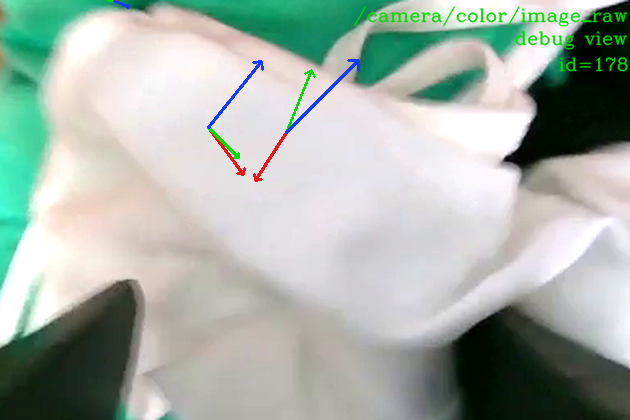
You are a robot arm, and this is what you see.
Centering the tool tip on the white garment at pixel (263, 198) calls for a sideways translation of 0.5 centimeters to the left.
